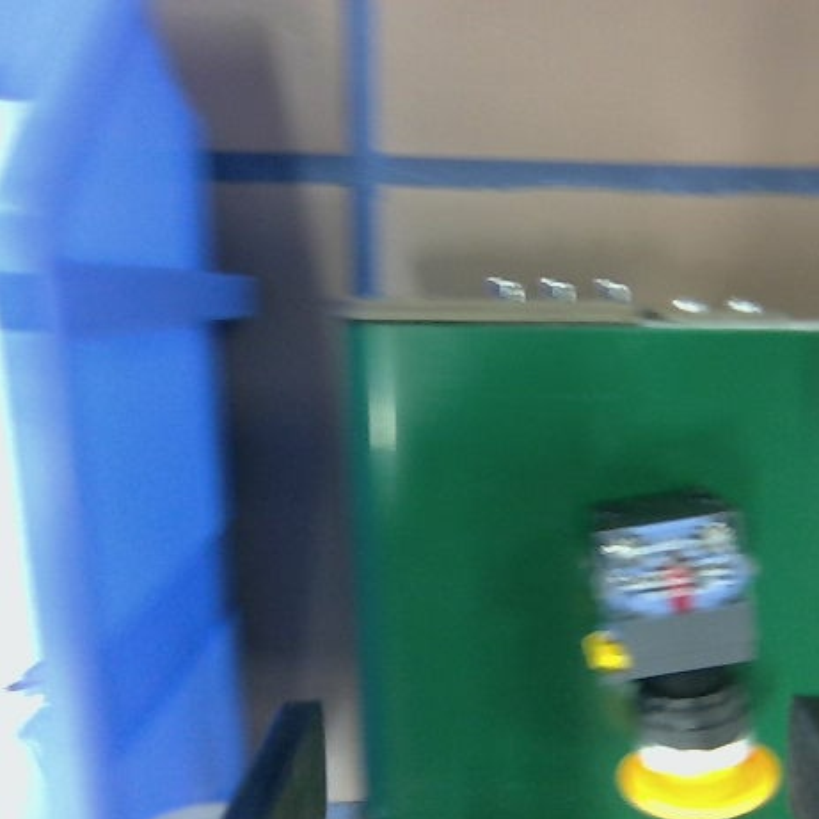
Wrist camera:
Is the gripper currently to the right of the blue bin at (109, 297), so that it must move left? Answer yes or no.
yes
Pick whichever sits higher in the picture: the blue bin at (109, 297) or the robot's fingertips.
In the picture, the blue bin at (109, 297) appears higher than the robot's fingertips.
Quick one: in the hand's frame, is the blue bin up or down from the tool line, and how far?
In the gripper frame, the blue bin's up/down displacement from the approach line is 8.4 cm up.
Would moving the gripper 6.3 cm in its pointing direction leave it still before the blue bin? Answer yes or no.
no
